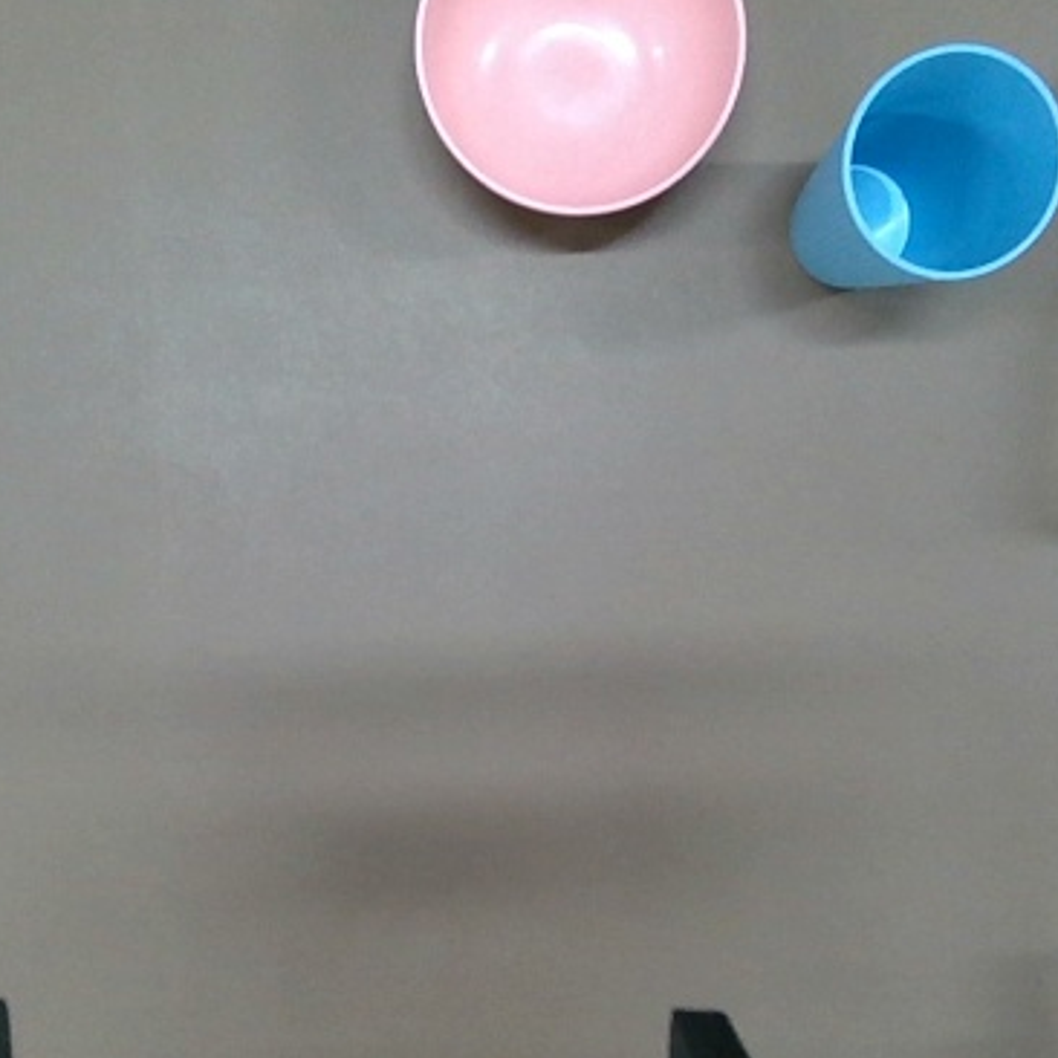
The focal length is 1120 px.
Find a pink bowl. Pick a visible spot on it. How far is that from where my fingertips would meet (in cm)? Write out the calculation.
Where the fingertips would meet: pixel (349, 1033), depth ≈ 16.4 cm
Pink bowl: pixel (579, 50), depth ≈ 49.3 cm
Forward = object depth - fingertip depth = 49.3 - 16.4 = 32.9 cm
Right of the fingertips ≈ 8.0 cm
Down from the fingertips ≈ -31.5 cm
Straight-line distance = sqrt(forward^2 + right^2 + down^2) = sqrt(32.9^2 + 8.0^2 + (-31.5)^2) = 46.2 cm
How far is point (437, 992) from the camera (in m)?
0.564
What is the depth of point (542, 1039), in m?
0.567
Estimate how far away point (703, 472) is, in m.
0.528
